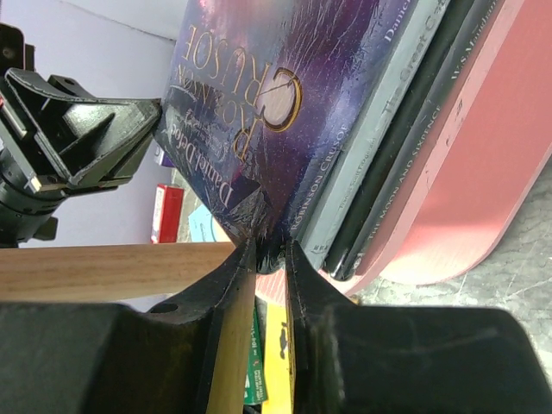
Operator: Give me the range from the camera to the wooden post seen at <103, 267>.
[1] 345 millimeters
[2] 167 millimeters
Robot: [2] 167 millimeters
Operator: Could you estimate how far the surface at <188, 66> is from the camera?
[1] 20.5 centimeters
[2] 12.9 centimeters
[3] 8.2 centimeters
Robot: [1] 20.5 centimeters
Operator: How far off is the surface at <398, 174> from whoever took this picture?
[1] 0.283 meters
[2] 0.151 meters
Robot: [2] 0.151 meters
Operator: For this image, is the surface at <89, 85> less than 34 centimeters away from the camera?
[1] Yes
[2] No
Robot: [2] No
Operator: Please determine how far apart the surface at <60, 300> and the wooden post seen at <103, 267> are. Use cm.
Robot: 2.3 centimeters.
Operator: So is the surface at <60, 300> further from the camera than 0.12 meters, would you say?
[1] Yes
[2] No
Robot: [1] Yes
